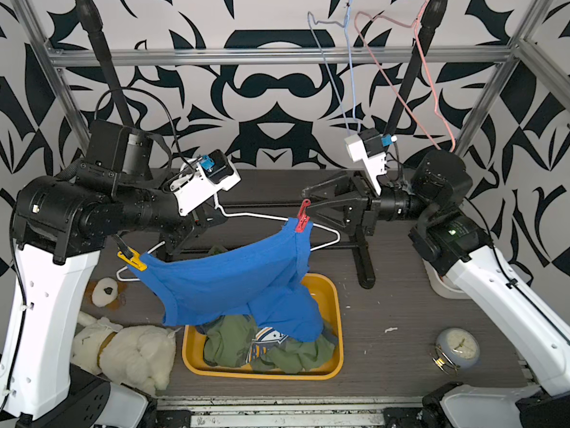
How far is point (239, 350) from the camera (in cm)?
79.0
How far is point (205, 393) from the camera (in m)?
0.804
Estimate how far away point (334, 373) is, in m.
0.761
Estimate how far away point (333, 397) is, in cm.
80.6
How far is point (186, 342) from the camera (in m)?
0.800
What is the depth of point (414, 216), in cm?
55.6
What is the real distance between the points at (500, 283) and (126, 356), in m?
0.675
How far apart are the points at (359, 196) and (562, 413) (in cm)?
33.3
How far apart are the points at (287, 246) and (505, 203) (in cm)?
73.8
